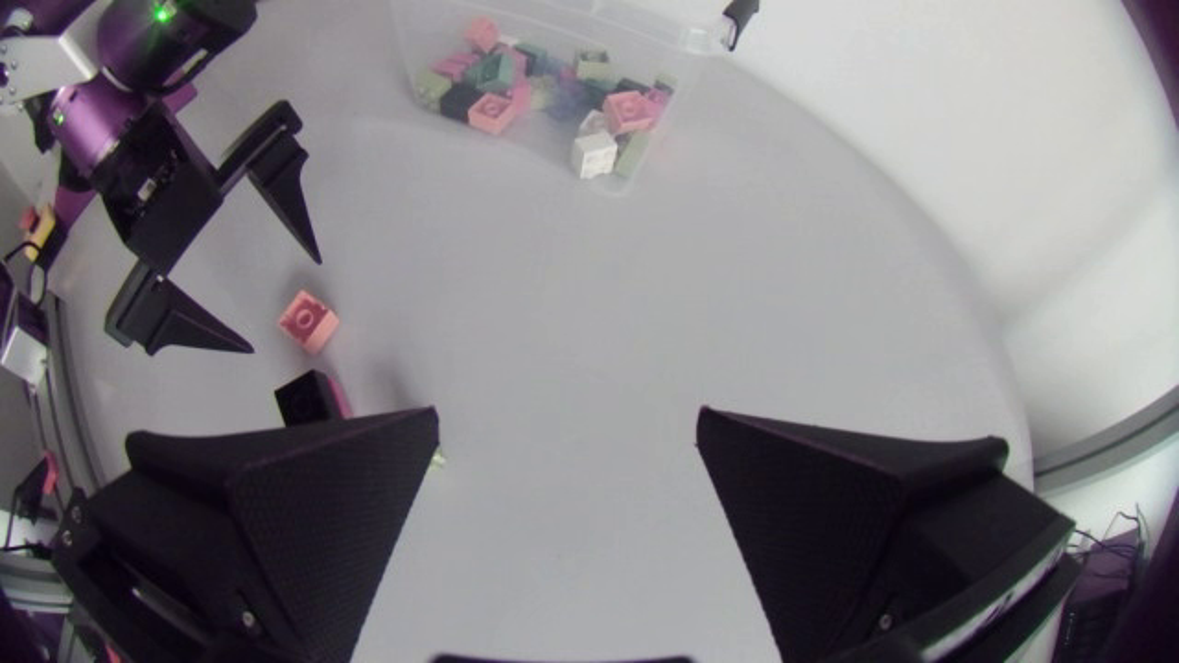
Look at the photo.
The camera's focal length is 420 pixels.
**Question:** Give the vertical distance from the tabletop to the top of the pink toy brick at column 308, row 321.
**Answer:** It reaches 0.022 m.

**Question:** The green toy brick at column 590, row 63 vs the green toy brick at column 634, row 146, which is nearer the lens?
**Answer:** The green toy brick at column 590, row 63 is closer.

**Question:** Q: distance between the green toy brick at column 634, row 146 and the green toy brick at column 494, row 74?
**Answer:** ~0.124 m

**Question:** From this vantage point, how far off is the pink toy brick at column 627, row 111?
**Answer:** 0.266 m, roughly.

